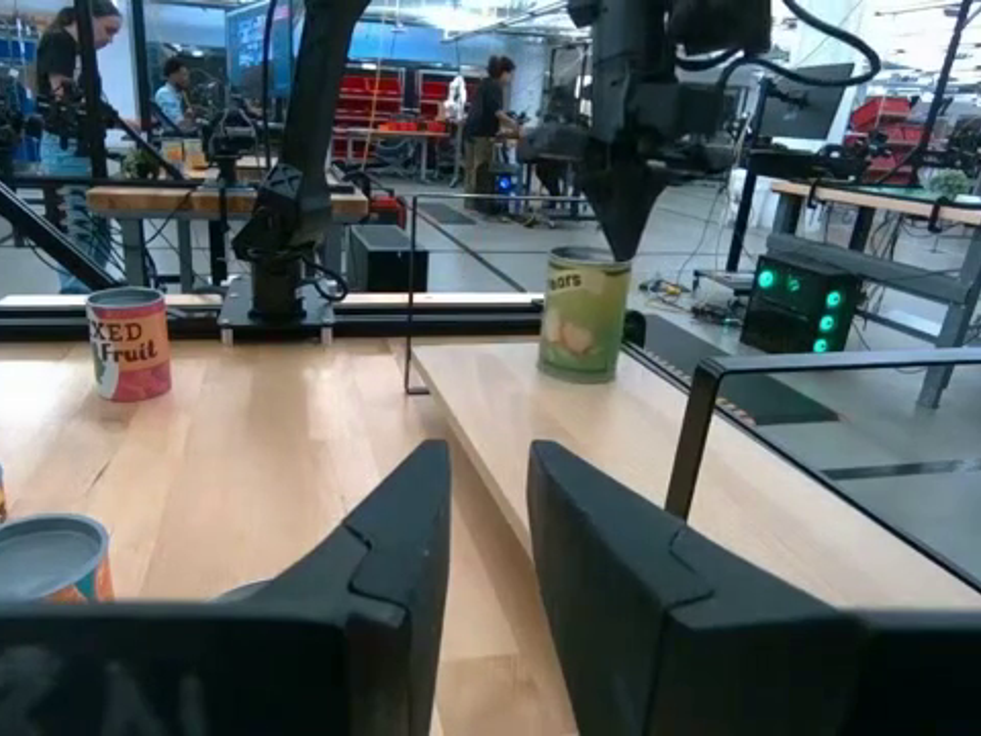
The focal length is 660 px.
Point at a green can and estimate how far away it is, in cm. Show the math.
Position in the image: (585, 272)
Edges: (543, 310), (622, 319)
Apparent span = √((622 − 543)² + (319 − 310)²) = 80 px
Real span ≈ 6.5 cm
Depth = focal length × real span ÷ apparent span = 660 × 6.5 ÷ 80 = 53.6 cm
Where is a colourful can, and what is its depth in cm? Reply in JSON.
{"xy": [35, 561], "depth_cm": 28.7}
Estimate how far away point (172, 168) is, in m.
1.96
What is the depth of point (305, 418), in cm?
55.5
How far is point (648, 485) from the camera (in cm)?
38.7
